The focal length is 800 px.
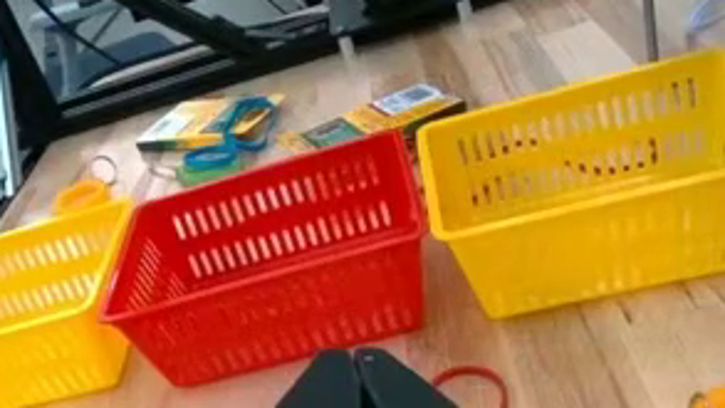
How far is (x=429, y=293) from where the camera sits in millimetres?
398

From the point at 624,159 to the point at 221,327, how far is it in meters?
0.220

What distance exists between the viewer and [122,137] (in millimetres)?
720

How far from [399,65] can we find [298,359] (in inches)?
14.02

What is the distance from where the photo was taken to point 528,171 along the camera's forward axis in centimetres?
42.4

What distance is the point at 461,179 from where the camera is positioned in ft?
1.387

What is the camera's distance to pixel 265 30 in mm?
774

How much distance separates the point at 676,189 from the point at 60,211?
455 millimetres

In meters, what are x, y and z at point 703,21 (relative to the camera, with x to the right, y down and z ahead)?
(0.226, -0.122, 0.570)

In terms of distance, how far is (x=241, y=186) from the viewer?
1.427 ft

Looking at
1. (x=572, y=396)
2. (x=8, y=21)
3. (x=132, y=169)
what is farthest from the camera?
(x=8, y=21)

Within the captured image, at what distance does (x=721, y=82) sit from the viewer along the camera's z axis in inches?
15.74

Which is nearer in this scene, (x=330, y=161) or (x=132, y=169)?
(x=330, y=161)

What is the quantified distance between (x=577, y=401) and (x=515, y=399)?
0.076ft

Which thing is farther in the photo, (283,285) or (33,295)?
(33,295)

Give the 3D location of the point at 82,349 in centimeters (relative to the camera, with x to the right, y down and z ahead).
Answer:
(-13.5, 7.0, 37.3)

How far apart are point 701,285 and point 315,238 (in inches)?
7.64

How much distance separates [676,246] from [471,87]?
0.280 m

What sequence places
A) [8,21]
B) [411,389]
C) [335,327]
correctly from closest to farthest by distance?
[411,389]
[335,327]
[8,21]

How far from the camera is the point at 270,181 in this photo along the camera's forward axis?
435mm

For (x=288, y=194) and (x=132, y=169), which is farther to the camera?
(x=132, y=169)

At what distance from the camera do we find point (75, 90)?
83.8 centimetres

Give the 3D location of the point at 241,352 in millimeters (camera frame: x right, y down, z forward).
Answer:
(-57, 69, 368)
